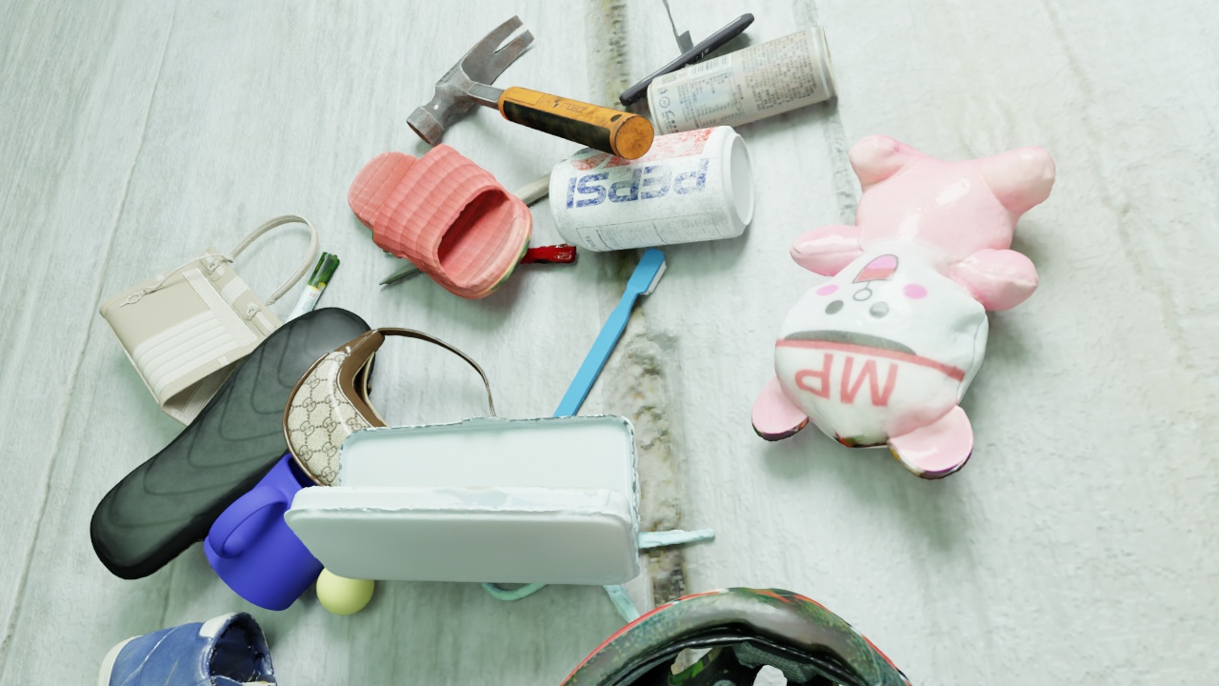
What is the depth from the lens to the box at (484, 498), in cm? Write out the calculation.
Edges: (287, 509), (637, 507)
True span across the view ~ 22.6 cm
Apparent span = sqrt((637 - 287)**2 + (509 - 507)**2) = 350 px
Focal length ~ 870 px
Depth = focal length * true span / apparent span = 870 * 22.6 / 350 = 56.2 cm
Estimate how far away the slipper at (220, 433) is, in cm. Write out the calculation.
Edges: (105, 567), (360, 316)
True span across the view ~ 29.0 cm
Apparent span = sqrt((360 - 105)**2 + (567 - 316)**2) = 358 px
Depth = focal length * true span / apparent span = 870 * 29.0 / 358 = 70.5 cm
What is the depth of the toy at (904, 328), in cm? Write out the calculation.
Edges: (1001, 153), (923, 478)
True span across the view ~ 20.3 cm
Apparent span = sqrt((1001 - 923)**2 + (478 - 153)**2) = 334 px
Depth = focal length * true span / apparent span = 870 * 20.3 / 334 = 52.9 cm
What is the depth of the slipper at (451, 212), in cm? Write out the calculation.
Edges: (365, 165), (516, 265)
True span across the view ~ 15.1 cm
Apparent span = sqrt((516 - 365)**2 + (265 - 165)**2) = 181 px
Depth = focal length * true span / apparent span = 870 * 15.1 / 181 = 72.6 cm
